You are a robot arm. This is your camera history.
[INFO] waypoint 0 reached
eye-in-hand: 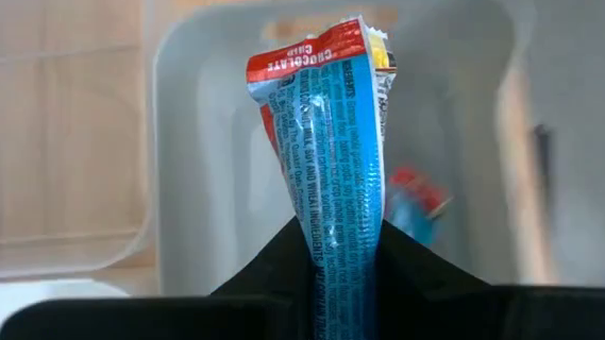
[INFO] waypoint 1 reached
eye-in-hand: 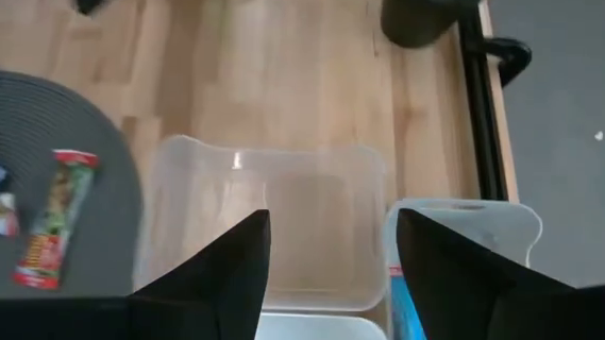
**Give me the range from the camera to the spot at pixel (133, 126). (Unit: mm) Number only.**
386

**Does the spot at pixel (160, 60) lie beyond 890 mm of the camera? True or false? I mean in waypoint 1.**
False

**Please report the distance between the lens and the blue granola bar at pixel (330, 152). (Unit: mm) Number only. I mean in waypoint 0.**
79

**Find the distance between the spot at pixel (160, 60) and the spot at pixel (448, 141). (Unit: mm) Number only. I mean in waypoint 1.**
357

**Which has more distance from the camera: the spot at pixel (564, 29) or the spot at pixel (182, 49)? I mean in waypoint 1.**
spot at pixel (564, 29)

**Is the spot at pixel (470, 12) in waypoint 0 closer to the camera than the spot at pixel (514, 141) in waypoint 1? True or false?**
True

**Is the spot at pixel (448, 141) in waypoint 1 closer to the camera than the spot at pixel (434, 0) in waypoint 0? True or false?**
False

